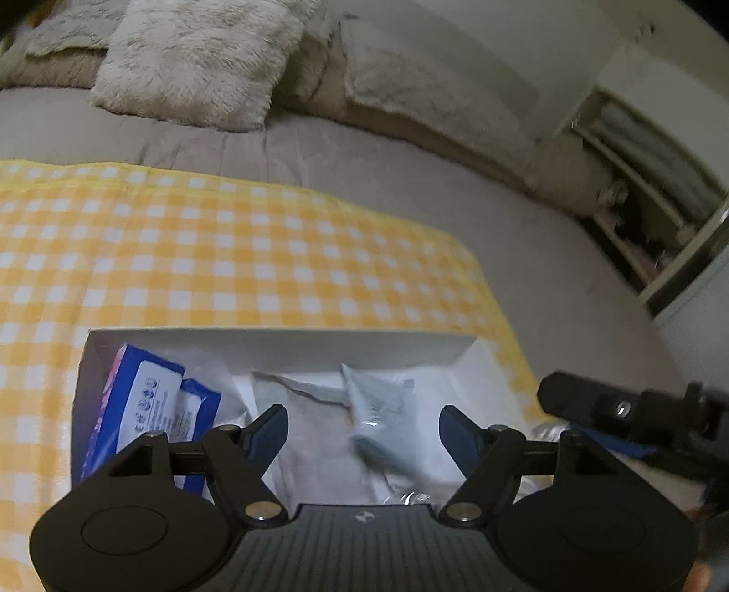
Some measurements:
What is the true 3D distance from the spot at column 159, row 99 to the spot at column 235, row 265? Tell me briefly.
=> Around 14.9 inches, point to point.
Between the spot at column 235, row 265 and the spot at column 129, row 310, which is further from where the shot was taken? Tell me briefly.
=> That would be the spot at column 235, row 265.
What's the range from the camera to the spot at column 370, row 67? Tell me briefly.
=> Somewhere near 23.7 inches.
